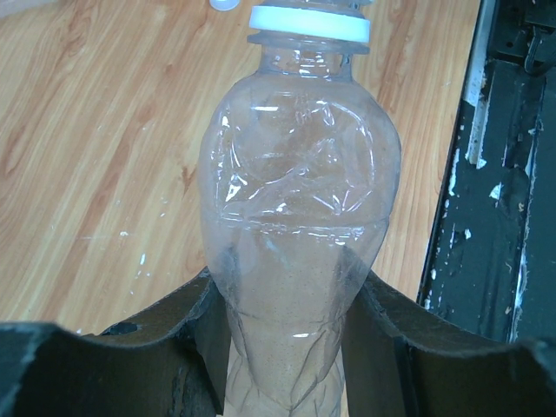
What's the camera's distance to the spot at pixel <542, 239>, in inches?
In camera coordinates, the spot at pixel <542, 239> has a depth of 11.0 in.

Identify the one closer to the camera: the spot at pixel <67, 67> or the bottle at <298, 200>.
Weighing the spot at pixel <67, 67> against the bottle at <298, 200> for camera distance, the nearer is the bottle at <298, 200>.

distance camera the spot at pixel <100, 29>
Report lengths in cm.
In this image, the depth of the spot at pixel <100, 29> is roughly 36.9 cm.

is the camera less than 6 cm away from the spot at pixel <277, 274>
no

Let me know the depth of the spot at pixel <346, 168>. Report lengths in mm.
The spot at pixel <346, 168> has a depth from the camera of 100 mm.

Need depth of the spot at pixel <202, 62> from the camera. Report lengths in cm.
Looking through the camera, the spot at pixel <202, 62> is about 35.0 cm away.

